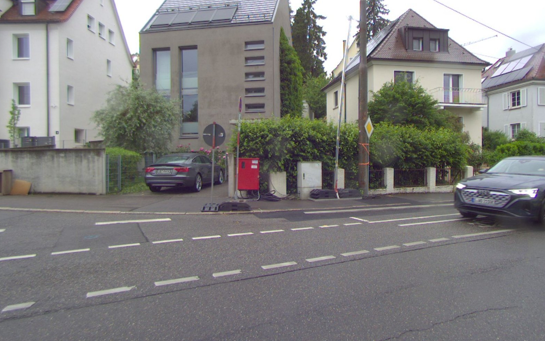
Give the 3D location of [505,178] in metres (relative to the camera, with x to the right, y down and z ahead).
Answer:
(5.64, 0.18, 8.09)

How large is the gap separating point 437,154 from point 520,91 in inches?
931

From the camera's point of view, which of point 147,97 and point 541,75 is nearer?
point 147,97

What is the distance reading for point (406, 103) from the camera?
726 inches

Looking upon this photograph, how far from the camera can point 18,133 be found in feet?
74.6

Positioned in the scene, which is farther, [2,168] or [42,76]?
[42,76]

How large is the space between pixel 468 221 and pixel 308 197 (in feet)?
15.4

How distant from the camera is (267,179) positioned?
11.3m

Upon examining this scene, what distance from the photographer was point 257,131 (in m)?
11.4

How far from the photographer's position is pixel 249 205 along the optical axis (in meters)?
9.15

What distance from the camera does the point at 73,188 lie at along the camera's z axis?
38.8 feet

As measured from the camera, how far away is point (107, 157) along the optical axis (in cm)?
1249

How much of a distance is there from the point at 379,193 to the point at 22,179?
1269 centimetres

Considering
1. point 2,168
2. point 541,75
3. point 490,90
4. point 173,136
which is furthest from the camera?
point 490,90

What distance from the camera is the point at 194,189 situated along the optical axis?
12373 mm

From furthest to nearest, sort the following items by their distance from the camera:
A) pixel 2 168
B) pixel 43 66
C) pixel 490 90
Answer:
pixel 490 90 > pixel 43 66 > pixel 2 168

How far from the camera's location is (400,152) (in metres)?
13.6

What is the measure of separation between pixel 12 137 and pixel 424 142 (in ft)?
73.4

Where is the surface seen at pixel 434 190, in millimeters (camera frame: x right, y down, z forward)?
(6919, 830, 14398)

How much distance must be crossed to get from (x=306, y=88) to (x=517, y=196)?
3538cm

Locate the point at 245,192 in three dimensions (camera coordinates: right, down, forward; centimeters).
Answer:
(-90, 70, 1133)

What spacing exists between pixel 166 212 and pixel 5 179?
7.29 m

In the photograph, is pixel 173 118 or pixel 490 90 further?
pixel 490 90
